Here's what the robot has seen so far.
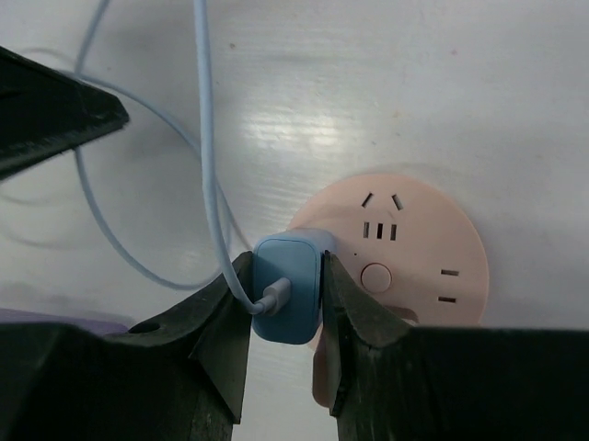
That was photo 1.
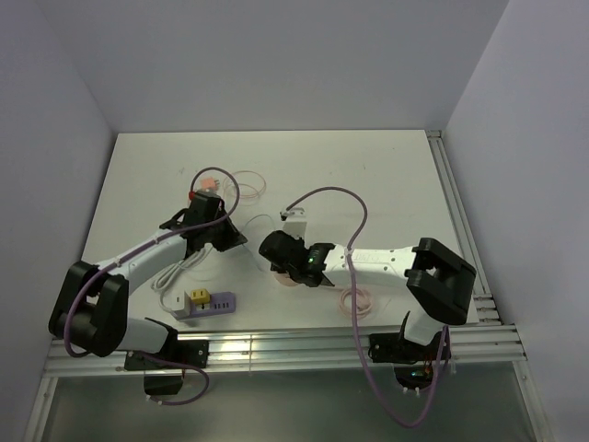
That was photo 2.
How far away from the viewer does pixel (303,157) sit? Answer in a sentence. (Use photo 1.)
Pixel (303,157) has a depth from the camera of 20.3 centimeters.
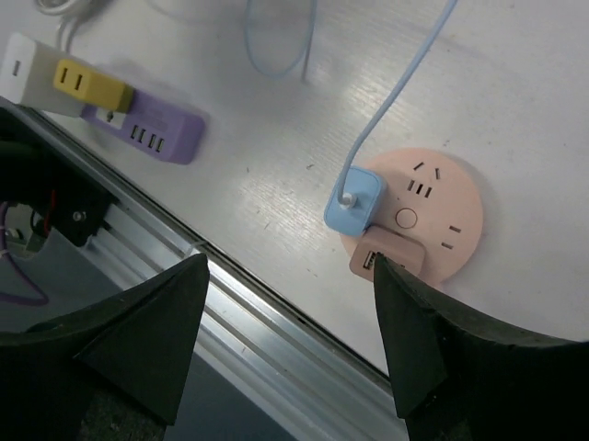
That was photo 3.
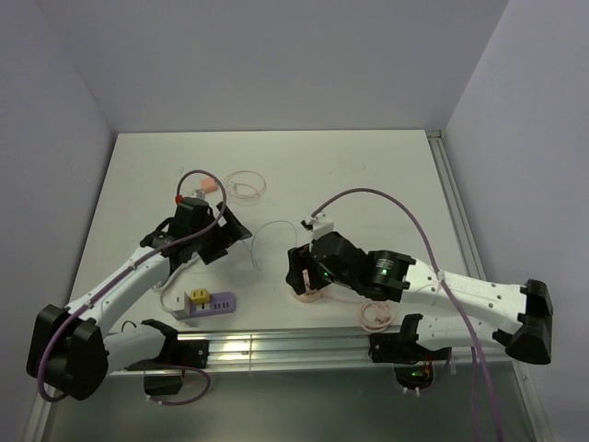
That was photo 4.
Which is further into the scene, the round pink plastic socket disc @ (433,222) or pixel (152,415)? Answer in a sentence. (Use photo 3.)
In terms of distance to the camera, between the round pink plastic socket disc @ (433,222) and pixel (152,415) the larger belongs to the round pink plastic socket disc @ (433,222).
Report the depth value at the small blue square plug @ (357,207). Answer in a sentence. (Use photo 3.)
As far as I can tell, the small blue square plug @ (357,207) is 22.5 centimeters from the camera.
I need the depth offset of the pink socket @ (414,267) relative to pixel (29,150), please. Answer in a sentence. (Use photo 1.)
Subtracting the depth of pixel (29,150) from that of the pink socket @ (414,267) gives 4.9 centimeters.
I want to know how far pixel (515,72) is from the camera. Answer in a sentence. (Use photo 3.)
The camera is separated from pixel (515,72) by 25.5 centimeters.
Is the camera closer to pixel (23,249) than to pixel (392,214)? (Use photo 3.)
nope
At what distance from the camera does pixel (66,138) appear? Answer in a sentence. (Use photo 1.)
The distance between the lens and pixel (66,138) is 14.2 centimeters.
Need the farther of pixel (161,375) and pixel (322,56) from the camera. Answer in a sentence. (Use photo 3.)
Depth comparison of pixel (161,375) and pixel (322,56): the farther is pixel (322,56).
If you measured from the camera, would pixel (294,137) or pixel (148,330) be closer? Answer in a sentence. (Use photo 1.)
Of the two, pixel (294,137) and pixel (148,330), the one nearest the camera is pixel (148,330).
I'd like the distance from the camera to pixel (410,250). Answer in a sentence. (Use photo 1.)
Pixel (410,250) sits 18.1 centimeters from the camera.
